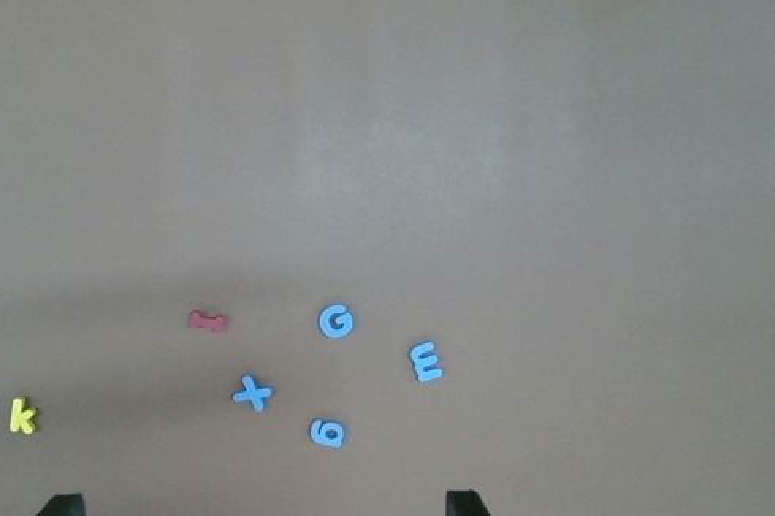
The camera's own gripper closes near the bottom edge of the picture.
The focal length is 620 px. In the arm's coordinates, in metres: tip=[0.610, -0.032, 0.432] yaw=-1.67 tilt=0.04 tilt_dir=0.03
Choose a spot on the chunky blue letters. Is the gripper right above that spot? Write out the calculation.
Chunky blue letters: pixel (336, 322)
Going straight down, the gripper lands at: (294, 304)
Gap right in the image: about 0.041 m
Gap up in the image: about -0.018 m
Image right, in the arm's axes = (cos(yaw), sin(yaw)) = (cos(-1.67), sin(-1.67)) = (-0.099, -0.995)
Image up, in the arm's axes = (-sin(yaw), cos(yaw)) = (0.995, -0.099)
Move = gap right * image right + gap up * image up = 0.041 * (-0.099, -0.995) + (-0.018) * (0.995, -0.099) = (-0.022, -0.039) m
Target = tip + move = (0.610, -0.032) + (-0.022, -0.039) = (0.588, -0.071) m
Length of the move = sqrt((-0.022)^2 + (-0.039)^2) = 0.045 m
Lined up (within 0.02 m)? 0.045 >= 0.02, so no
